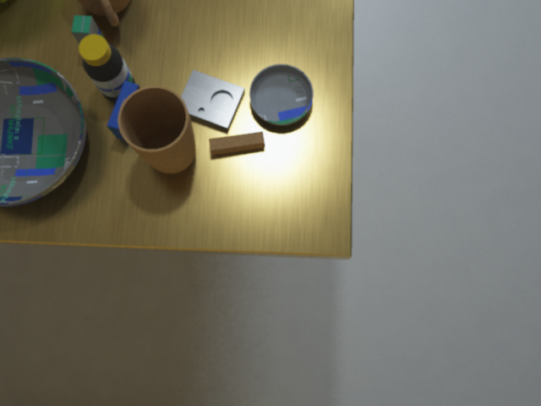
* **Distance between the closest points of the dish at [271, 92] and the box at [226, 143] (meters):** 0.012
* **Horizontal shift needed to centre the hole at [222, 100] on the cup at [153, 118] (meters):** 0.083
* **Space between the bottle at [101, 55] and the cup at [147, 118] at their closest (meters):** 0.051
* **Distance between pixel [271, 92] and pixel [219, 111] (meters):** 0.068
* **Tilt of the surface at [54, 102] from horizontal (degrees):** 29
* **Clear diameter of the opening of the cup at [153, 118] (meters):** 0.066
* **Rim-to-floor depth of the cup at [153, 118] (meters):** 0.098
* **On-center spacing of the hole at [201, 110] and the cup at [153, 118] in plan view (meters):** 0.058
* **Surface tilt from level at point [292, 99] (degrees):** 0
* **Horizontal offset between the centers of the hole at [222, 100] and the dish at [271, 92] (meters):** 0.071
